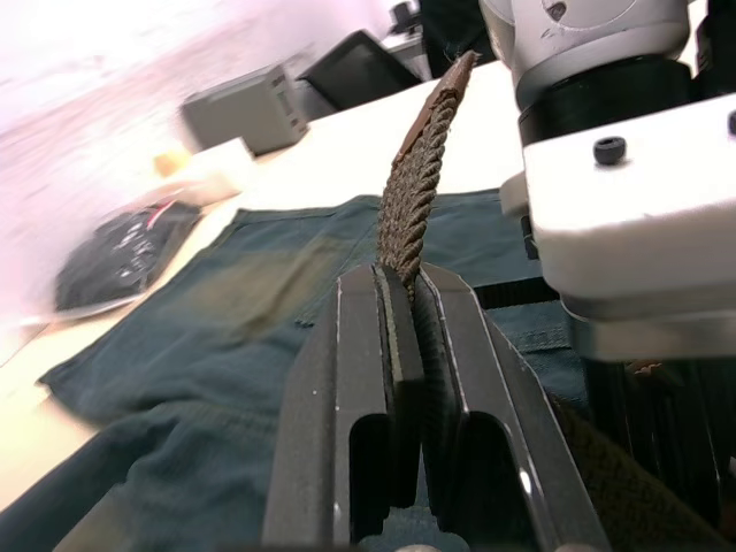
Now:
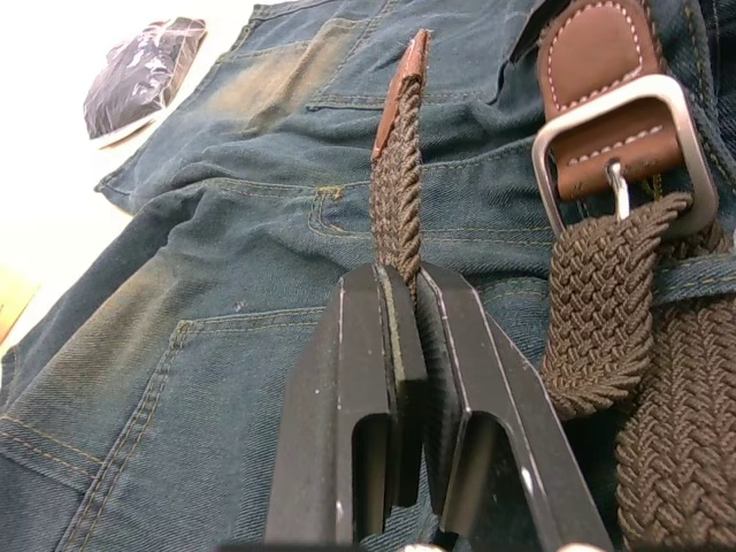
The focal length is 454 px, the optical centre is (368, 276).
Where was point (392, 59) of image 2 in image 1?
hidden
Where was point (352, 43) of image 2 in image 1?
[341, 262]
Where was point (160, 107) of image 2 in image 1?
[140, 290]
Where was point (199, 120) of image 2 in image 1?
[175, 318]
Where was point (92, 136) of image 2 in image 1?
[60, 308]
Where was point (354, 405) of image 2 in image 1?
on the gripper
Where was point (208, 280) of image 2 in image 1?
[171, 537]
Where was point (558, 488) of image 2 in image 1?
on the gripper
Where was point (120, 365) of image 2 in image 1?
out of view
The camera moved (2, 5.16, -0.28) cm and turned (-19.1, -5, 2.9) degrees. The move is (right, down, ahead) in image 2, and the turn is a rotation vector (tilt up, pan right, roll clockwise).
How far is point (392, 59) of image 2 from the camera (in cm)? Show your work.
Same point in image 1: hidden, so can't triangulate
Depth ≈ 30.9 cm
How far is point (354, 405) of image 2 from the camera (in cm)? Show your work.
Same point in image 1: it moves with the camera, so can't triangulate
Depth ≈ 5.8 cm
